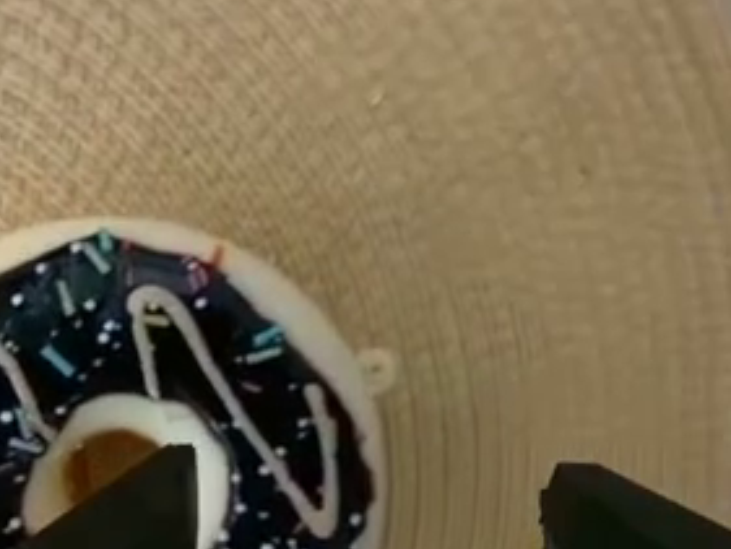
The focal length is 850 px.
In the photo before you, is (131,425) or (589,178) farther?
(589,178)

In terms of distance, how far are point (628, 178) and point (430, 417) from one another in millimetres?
56

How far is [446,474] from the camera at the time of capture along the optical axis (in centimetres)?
15.1

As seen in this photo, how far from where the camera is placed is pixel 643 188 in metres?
0.156

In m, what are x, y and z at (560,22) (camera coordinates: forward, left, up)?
(0.154, -0.034, 0.044)

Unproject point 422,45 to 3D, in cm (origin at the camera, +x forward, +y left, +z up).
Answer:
(15.0, -0.9, 3.9)

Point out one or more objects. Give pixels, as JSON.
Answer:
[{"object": "chocolate donut", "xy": [115, 451]}]

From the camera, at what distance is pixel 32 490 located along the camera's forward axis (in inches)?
4.57

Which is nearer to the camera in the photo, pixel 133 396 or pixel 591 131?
pixel 133 396

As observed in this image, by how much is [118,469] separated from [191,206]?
4.7 centimetres

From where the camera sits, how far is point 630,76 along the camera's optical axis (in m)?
0.155

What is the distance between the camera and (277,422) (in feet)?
0.388

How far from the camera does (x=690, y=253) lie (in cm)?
15.8

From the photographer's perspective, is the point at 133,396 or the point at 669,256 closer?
the point at 133,396

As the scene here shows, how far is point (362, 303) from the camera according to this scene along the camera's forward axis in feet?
0.487

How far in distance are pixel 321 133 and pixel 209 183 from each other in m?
0.021

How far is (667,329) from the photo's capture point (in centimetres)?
15.8

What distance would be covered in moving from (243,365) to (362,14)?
2.63 inches
